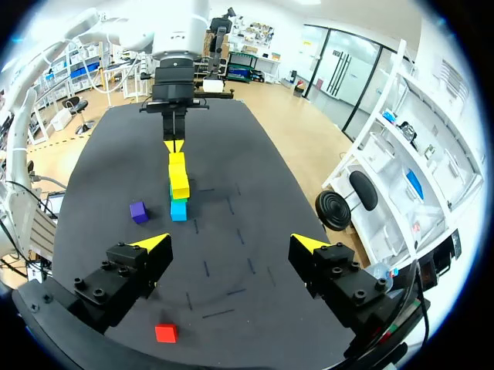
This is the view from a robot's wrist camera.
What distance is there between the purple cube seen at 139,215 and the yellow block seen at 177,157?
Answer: 14 centimeters or so.
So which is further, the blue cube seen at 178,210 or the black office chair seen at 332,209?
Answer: The black office chair is further.
